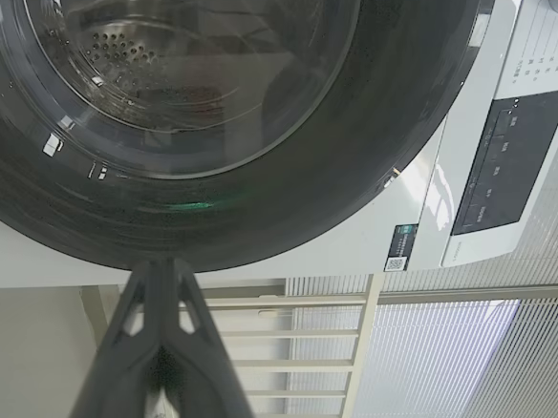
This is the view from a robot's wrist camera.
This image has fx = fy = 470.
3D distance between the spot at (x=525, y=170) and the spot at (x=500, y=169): 1.1 inches
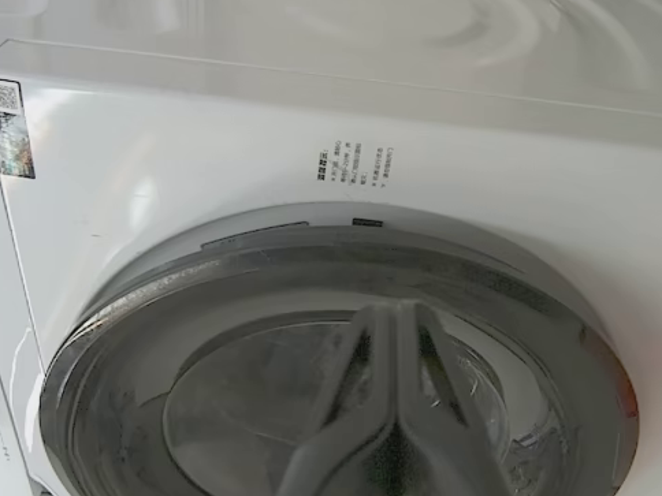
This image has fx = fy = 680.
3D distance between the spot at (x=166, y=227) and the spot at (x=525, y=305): 9.2 inches
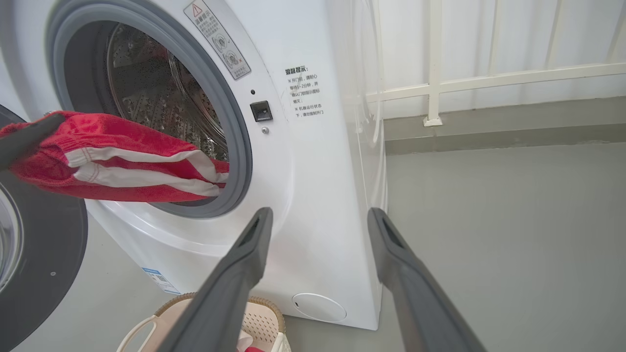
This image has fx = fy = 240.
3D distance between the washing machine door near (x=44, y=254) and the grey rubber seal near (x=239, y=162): 15.1 inches
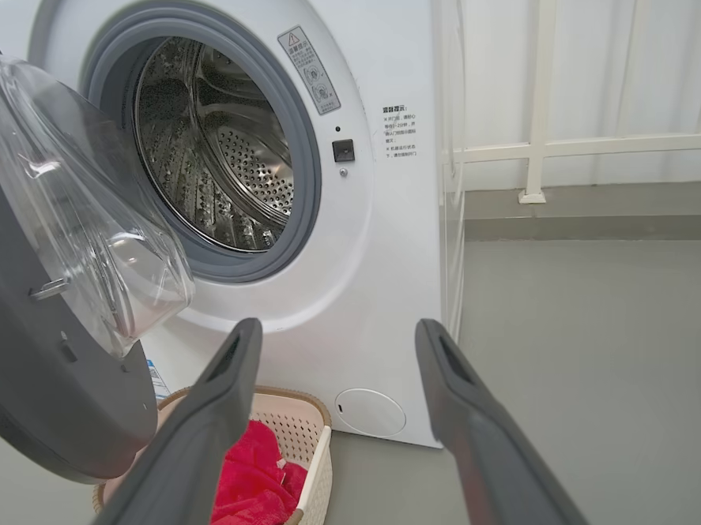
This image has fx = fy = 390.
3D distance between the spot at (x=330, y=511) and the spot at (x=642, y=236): 42.6 inches
